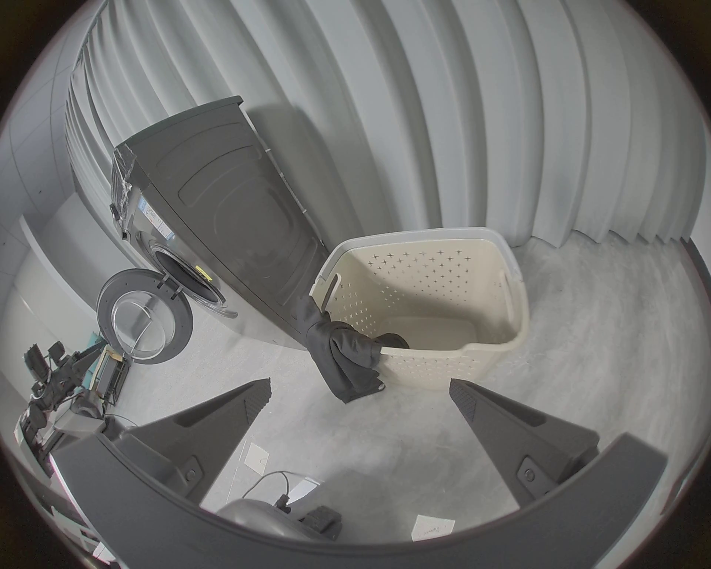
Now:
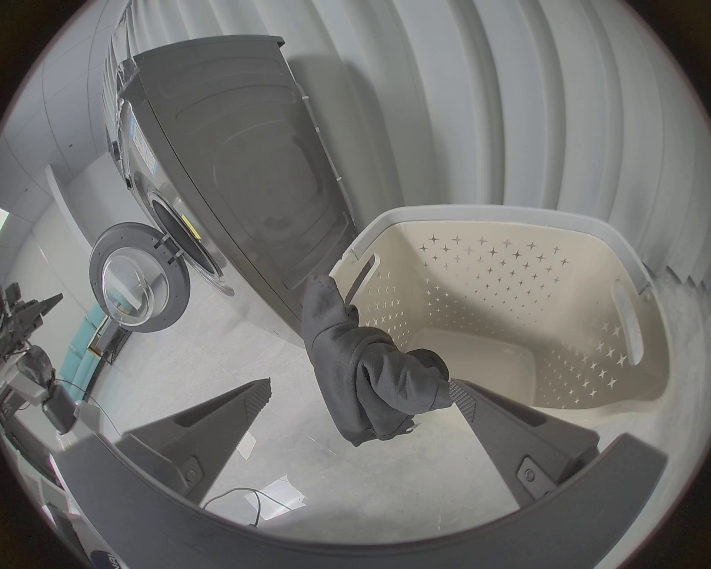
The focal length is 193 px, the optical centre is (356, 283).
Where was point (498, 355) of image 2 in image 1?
[446, 329]
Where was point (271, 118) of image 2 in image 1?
[246, 177]
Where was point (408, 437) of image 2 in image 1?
[386, 399]
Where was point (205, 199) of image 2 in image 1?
[214, 253]
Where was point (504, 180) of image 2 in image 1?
[437, 191]
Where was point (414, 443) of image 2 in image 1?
[391, 402]
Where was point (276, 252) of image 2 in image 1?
[268, 280]
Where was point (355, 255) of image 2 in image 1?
[323, 278]
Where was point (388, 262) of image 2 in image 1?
[348, 276]
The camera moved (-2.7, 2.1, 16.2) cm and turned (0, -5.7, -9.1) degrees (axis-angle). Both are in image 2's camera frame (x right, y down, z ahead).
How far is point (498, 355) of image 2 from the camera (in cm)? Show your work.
Match in image 1: (446, 329)
Lens distortion: too large to triangulate
Depth by eye ≈ 38.6 cm
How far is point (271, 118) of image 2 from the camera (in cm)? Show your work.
Match in image 1: (246, 177)
Lens distortion: too large to triangulate
Depth by eye ≈ 31.5 cm
